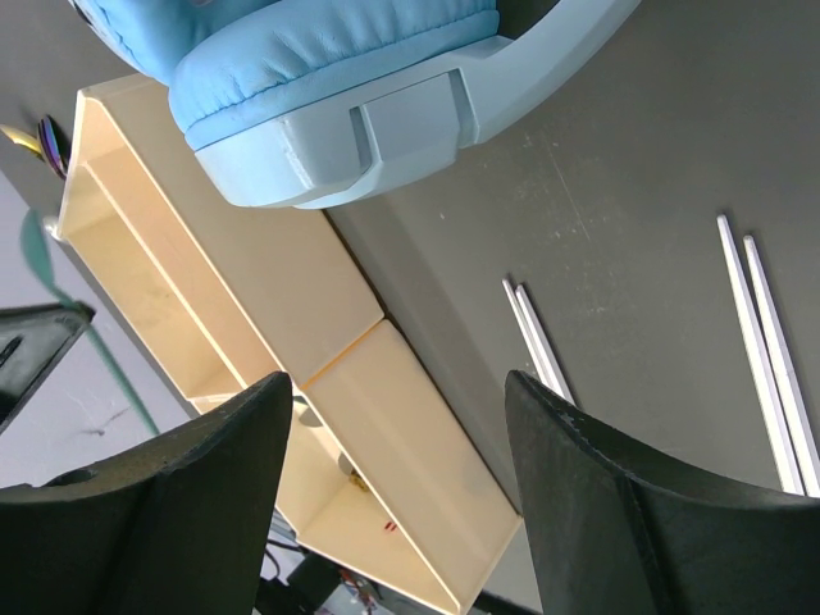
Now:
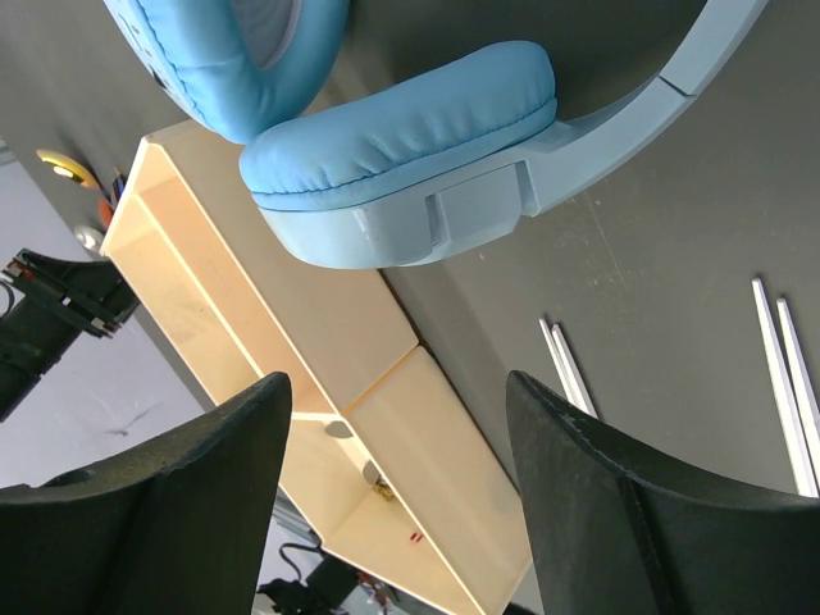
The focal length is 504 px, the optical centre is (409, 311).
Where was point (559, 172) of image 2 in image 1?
[497, 81]
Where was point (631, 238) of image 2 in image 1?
[591, 182]
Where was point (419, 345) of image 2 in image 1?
[385, 318]
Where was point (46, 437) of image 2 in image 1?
[18, 437]
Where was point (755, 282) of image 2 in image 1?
[720, 219]
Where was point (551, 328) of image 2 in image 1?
[515, 290]
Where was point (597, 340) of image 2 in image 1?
[563, 299]
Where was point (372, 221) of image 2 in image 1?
[291, 135]
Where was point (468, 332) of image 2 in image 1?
[433, 302]
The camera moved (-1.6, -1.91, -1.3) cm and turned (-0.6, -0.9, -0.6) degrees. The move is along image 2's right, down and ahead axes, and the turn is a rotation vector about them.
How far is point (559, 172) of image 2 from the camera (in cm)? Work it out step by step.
In image 1: (497, 81)
Lens distortion: small
Corrected for the turn = (497, 81) rotated by (0.6, 0.9, 0.6) degrees = (508, 75)
Parallax in y = 75 − 172 = -97 px
Pixels from centre = 75 − 311 = -236 px
Depth = (focal length × move down − pixels from centre × move ahead) / parallax = (504 × (-1.91) − (-236) × (-1.3)) / (-97) = (-962.64 − 306.8) / (-97) = -1269.44 / (-97) = 13.1 cm
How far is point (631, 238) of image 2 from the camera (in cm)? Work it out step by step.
In image 1: (591, 182)
Lens distortion: small
Corrected for the turn = (591, 182) rotated by (0.6, 0.9, 0.6) degrees = (602, 178)
Parallax in y = 178 − 238 = -60 px
Pixels from centre = 178 − 311 = -133 px
Depth = (focal length × move down − pixels from centre × move ahead) / parallax = (504 × (-1.91) − (-133) × (-1.3)) / (-60) = (-962.64 − 172.9) / (-60) = -1135.54 / (-60) = 18.9 cm
